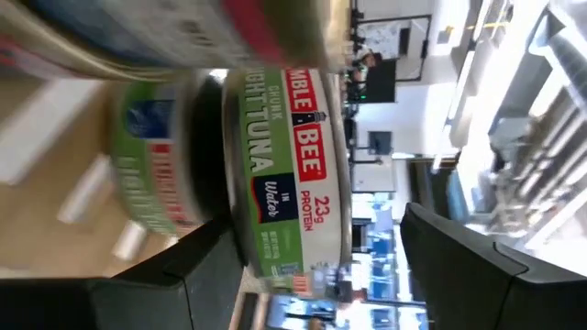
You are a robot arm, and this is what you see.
Q: The green-labelled tuna can near (284, 174) right of the gripper? Yes or no?
A: No
